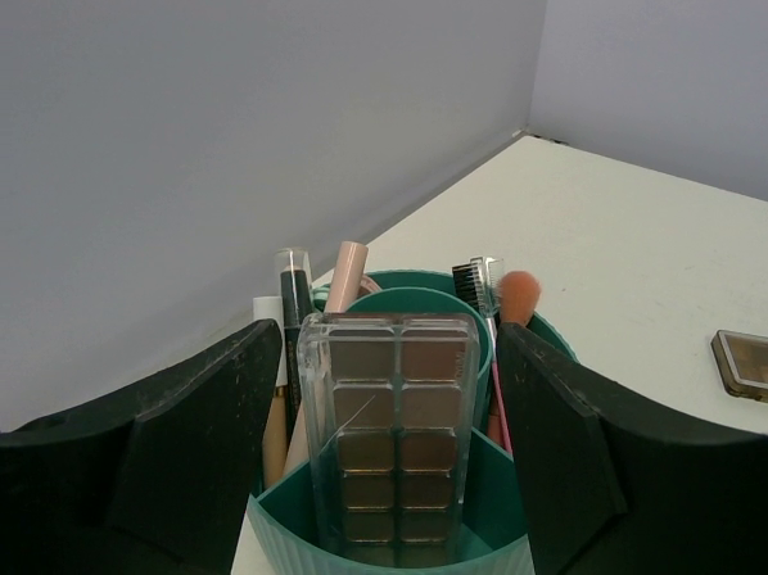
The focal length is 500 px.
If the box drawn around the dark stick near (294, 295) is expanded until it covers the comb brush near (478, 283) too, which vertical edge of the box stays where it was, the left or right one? left
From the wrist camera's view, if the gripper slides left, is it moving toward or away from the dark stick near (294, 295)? toward
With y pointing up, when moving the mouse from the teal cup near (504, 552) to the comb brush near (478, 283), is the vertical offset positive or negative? positive
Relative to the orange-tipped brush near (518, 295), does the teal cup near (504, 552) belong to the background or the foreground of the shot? the foreground
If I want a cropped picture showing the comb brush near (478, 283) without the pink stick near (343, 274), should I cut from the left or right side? left
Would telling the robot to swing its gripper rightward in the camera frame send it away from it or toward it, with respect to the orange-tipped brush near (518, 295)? toward it
